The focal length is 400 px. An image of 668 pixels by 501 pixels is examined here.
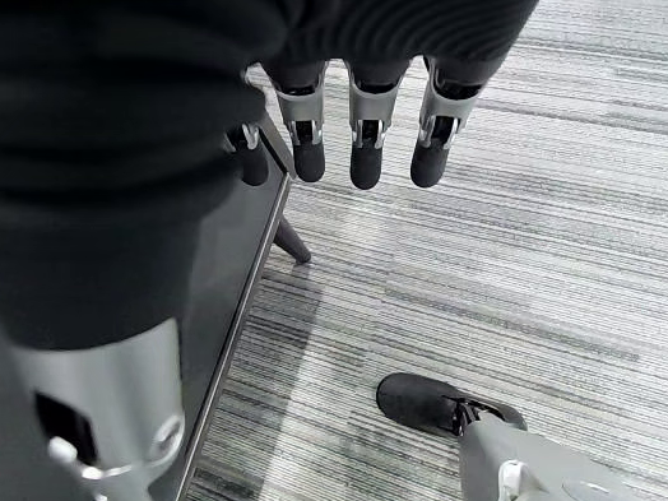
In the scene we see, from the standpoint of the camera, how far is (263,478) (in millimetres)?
524

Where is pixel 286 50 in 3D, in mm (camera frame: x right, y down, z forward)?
(-10, -40, 83)

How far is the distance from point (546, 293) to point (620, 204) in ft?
0.540

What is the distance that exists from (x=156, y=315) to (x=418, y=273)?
530 millimetres

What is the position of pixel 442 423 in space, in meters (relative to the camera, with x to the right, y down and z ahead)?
(0.133, 0.212, 0.480)

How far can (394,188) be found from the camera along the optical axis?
0.627 metres

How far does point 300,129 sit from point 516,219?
49.6 centimetres

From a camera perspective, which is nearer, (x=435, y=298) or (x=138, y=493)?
(x=138, y=493)

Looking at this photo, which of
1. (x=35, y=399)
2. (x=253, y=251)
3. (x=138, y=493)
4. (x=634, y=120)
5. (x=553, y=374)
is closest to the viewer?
(x=35, y=399)

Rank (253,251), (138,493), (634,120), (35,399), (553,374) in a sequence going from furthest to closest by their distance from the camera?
(634,120)
(553,374)
(253,251)
(138,493)
(35,399)

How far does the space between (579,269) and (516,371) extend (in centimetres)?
16.3

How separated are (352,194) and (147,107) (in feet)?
1.938

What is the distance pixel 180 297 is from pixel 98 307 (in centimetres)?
1.5

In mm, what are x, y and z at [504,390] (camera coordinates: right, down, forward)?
(219, 180, 507)

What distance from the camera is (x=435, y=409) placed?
1.595ft

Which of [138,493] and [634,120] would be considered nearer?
[138,493]

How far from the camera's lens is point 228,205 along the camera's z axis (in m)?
0.315

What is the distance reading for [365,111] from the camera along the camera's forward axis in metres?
0.151

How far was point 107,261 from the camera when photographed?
0.058m

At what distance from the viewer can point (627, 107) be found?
23.56 inches

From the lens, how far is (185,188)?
6.2cm

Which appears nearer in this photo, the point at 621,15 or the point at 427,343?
the point at 427,343

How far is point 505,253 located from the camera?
22.15 inches
